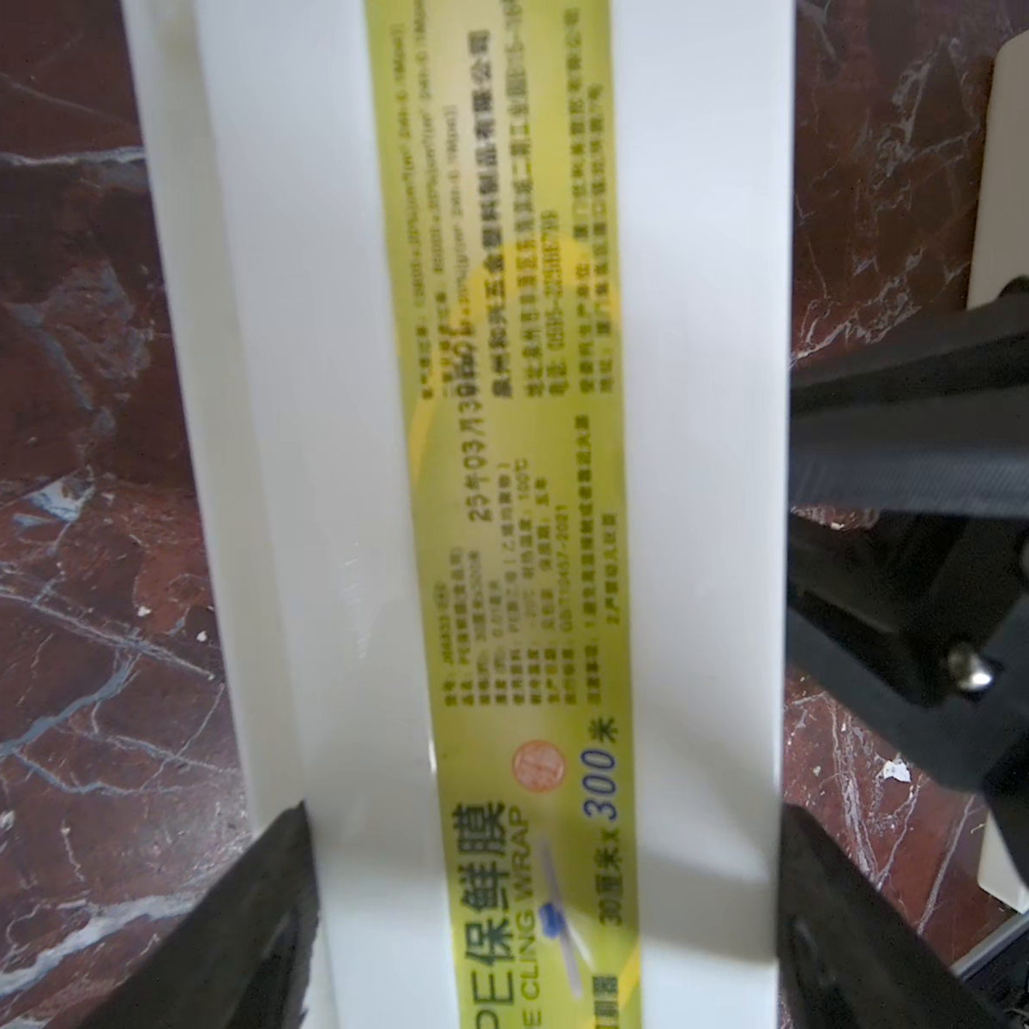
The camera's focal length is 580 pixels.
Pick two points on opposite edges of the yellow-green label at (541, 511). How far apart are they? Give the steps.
Physical size ~ 3.0 cm
Edge pixels: (414, 518), (625, 508)
Apparent size = sqrt((625 - 414)**2 + (518 - 508)**2) = 211 px
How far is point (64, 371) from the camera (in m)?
0.142
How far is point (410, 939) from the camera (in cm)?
9.3
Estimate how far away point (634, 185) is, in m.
0.072
